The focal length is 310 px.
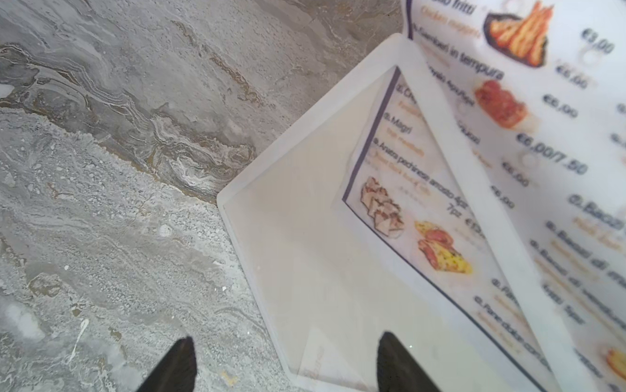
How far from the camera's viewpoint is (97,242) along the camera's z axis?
0.808 ft

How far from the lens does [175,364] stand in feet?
0.265

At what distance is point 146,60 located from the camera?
0.936ft

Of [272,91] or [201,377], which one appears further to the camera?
[272,91]

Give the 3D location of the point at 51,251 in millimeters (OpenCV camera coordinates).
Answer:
(-206, 40, 233)

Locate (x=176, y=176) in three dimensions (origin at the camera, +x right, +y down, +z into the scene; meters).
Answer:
(-0.126, -0.017, 0.278)

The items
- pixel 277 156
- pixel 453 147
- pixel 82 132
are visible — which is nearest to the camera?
pixel 453 147

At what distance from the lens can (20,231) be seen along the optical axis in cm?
22.8

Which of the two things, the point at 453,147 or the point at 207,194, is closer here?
the point at 453,147

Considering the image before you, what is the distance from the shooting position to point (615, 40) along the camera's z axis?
8.8cm

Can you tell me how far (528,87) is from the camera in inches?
3.92

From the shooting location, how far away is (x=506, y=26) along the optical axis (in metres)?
0.099

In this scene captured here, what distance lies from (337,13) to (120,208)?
322mm

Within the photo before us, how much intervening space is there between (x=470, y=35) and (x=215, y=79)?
10.31 inches

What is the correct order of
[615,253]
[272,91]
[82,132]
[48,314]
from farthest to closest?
[272,91] → [82,132] → [48,314] → [615,253]

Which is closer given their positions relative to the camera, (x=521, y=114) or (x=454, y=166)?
(x=521, y=114)

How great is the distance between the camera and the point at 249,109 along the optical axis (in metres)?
0.316

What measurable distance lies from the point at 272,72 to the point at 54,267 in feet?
0.845

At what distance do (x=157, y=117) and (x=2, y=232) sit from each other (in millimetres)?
144

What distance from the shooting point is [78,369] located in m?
0.229

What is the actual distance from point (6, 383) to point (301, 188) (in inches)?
9.63

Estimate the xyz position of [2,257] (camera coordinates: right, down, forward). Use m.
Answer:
(-0.235, 0.043, 0.221)

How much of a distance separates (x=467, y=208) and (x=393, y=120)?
0.142ft
